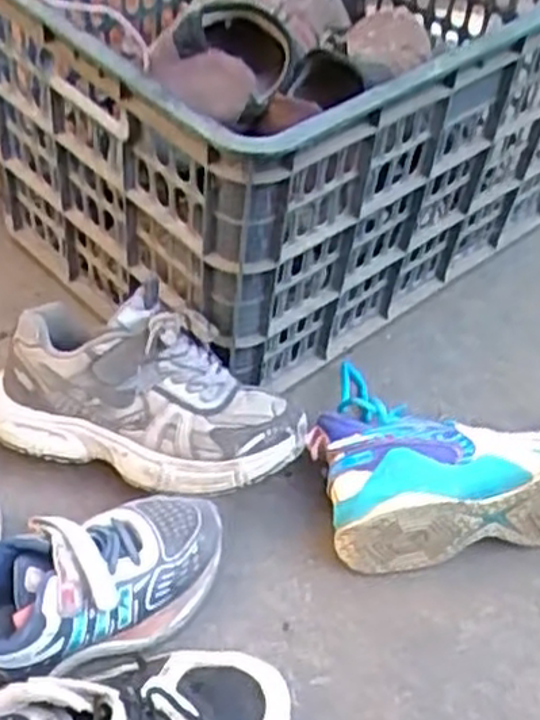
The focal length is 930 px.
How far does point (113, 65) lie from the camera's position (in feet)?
2.055

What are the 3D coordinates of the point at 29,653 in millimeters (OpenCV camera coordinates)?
(-149, 182, 558)

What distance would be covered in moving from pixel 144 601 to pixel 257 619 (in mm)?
91

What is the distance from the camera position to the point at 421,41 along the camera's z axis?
0.779m

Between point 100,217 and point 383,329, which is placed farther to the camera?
point 383,329

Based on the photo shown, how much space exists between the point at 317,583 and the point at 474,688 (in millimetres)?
130

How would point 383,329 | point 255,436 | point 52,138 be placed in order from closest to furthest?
point 255,436
point 52,138
point 383,329

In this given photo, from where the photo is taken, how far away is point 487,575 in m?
0.692

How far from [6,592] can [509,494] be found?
0.350 meters

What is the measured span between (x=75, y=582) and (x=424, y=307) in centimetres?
45.4

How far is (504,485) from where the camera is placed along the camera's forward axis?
643 millimetres

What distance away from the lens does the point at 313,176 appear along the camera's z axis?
632 millimetres

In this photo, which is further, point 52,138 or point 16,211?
point 16,211

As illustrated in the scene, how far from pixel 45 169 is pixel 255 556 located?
1.250 feet

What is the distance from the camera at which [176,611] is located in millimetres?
627

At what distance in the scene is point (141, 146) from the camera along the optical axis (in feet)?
2.168

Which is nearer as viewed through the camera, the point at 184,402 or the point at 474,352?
the point at 184,402

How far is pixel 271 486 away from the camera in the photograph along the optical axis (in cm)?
73.0

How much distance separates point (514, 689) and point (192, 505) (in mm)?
254

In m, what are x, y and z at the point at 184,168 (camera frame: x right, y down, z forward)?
(-0.059, -0.131, 0.644)

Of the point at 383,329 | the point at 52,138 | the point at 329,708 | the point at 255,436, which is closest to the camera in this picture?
the point at 329,708

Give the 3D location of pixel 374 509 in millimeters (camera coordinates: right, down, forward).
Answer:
(72, 103, 639)

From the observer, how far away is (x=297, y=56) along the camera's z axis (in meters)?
0.699
